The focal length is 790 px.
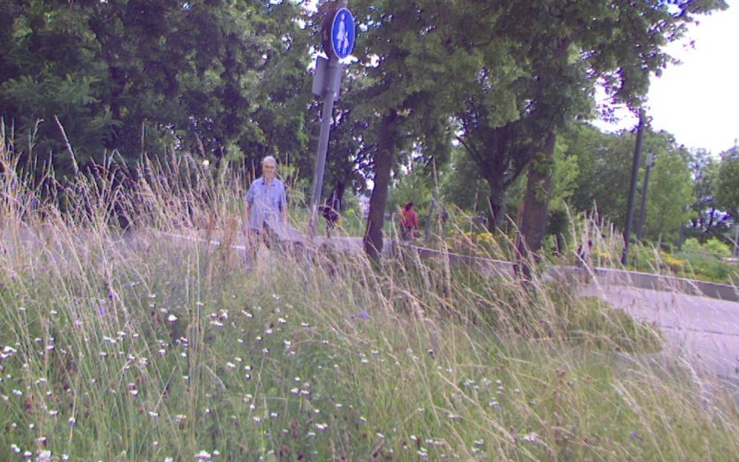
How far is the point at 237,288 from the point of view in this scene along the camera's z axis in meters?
4.89

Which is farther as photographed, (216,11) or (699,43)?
(699,43)

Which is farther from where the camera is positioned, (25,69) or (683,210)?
(683,210)

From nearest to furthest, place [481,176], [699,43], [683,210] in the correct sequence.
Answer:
[699,43] → [481,176] → [683,210]

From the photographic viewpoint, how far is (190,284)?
4960 mm

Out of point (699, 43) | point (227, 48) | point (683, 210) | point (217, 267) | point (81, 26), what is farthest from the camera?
point (683, 210)

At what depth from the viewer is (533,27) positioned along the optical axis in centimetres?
1168

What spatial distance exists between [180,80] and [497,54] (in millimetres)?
8366

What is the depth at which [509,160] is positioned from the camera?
94.8 ft

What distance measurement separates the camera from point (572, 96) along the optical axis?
39.3 feet

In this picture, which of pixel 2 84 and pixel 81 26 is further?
pixel 2 84

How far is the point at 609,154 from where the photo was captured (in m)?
76.0

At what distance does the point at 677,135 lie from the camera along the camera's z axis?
3108 inches

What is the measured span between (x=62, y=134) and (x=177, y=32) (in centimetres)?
559

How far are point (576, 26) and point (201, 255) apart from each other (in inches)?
345

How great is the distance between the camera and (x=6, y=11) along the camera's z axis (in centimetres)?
1640

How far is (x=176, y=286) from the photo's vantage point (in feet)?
17.7

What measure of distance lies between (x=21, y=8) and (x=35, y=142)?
3374 millimetres

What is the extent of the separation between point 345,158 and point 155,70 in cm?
3256

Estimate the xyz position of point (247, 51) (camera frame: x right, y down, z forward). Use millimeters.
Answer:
(-2980, -4212, 18899)

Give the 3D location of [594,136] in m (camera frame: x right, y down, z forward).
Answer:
(20.41, -8.60, 78.56)

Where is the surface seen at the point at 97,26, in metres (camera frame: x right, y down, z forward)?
(-6.42, -4.64, 17.68)

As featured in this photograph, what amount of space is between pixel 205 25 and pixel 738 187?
2504cm
